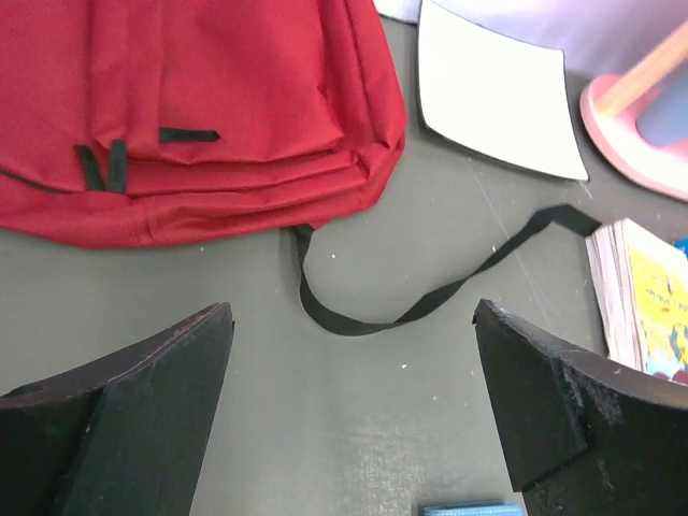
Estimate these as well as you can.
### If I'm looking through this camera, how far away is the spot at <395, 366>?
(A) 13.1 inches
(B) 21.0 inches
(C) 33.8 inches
(A)

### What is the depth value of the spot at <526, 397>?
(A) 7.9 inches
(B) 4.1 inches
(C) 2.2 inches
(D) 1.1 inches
(B)

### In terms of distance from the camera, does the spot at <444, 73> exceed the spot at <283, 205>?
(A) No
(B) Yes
(B)

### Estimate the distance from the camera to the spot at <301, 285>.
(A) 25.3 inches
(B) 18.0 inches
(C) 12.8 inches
(C)

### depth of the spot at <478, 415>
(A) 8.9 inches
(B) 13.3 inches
(B)

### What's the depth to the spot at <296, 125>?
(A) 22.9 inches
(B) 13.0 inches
(B)

